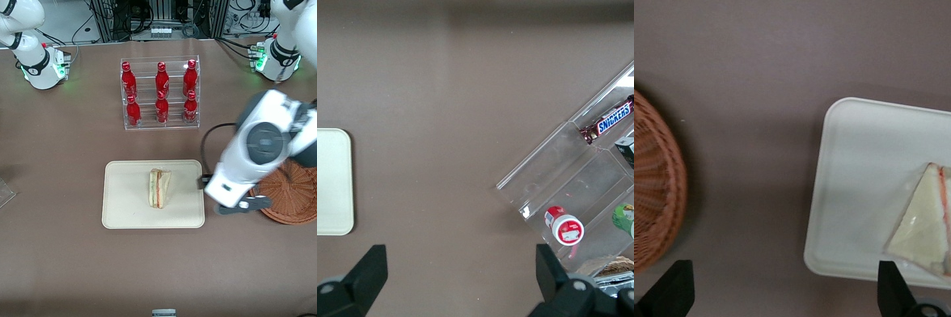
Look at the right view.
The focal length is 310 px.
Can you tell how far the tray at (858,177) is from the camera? As far as I can tell, the tray at (858,177) is 44.3cm from the camera.
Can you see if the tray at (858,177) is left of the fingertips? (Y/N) N
